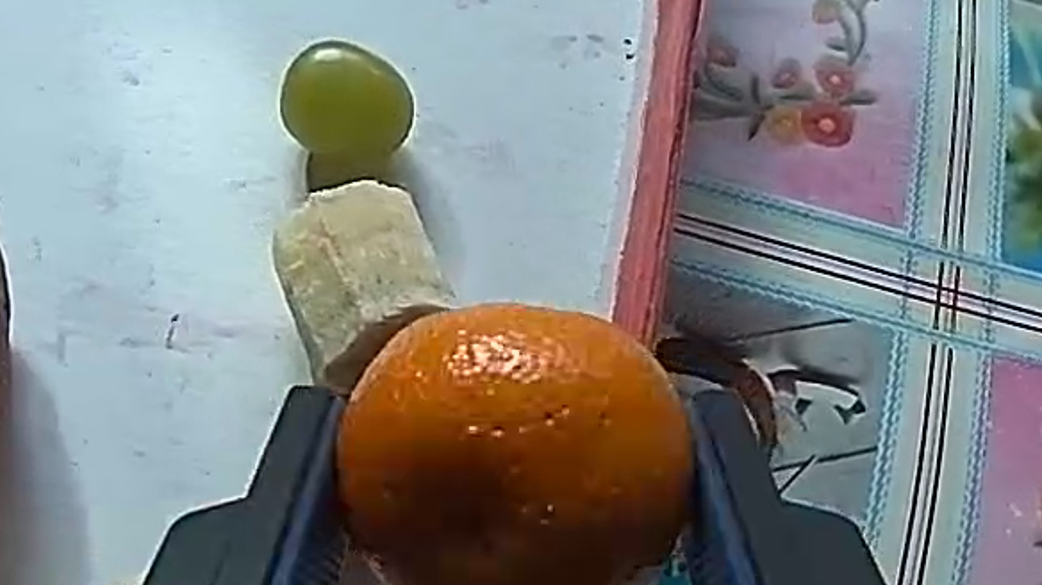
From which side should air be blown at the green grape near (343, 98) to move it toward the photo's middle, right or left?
Left.

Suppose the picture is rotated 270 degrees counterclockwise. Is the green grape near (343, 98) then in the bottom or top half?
Top.

